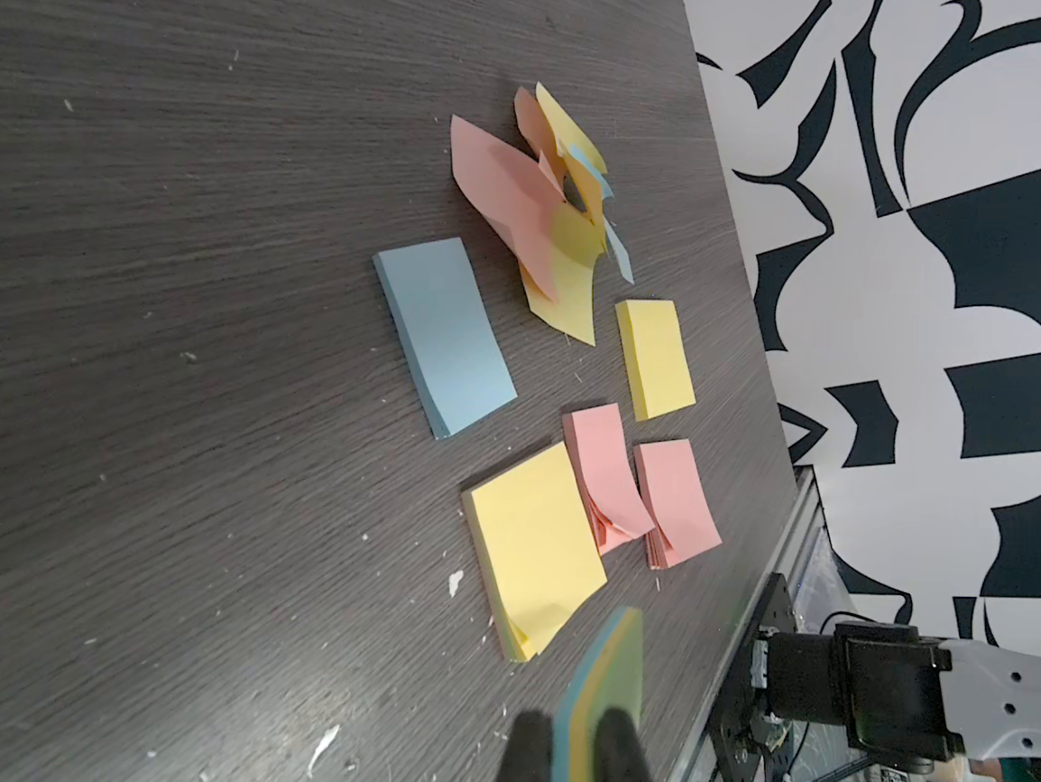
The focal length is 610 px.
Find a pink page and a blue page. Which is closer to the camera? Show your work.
Pink page: at (613, 504), depth ≈ 35.1 cm
Blue page: at (457, 365), depth ≈ 27.0 cm
Depths: 27.0 < 35.1
Closer to the camera: blue page
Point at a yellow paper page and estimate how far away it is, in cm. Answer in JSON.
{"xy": [662, 391], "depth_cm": 43.1}
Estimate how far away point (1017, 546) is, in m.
0.675
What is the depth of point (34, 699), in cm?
14.4
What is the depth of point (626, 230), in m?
0.440
